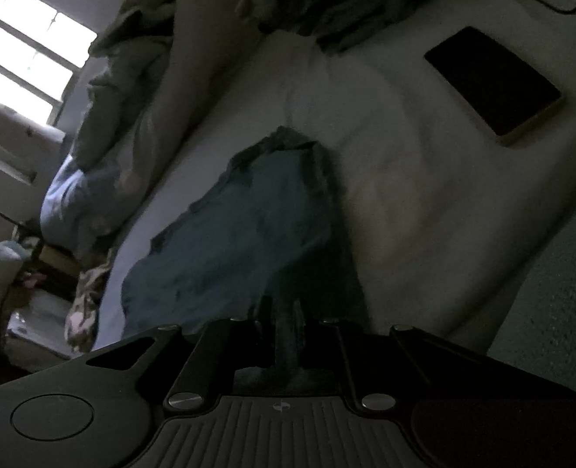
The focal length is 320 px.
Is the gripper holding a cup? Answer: No, it isn't.
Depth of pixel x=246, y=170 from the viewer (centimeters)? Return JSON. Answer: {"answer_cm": 45.3}
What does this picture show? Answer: A dark piece of cloth lies on a pale, fabric-covered surface in front of a black gripper, with a phone-like object and more crumpled fabric farther back.
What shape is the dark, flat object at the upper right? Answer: A rectangle with rounded corners.
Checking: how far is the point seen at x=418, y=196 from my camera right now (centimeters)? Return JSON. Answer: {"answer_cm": 24.4}
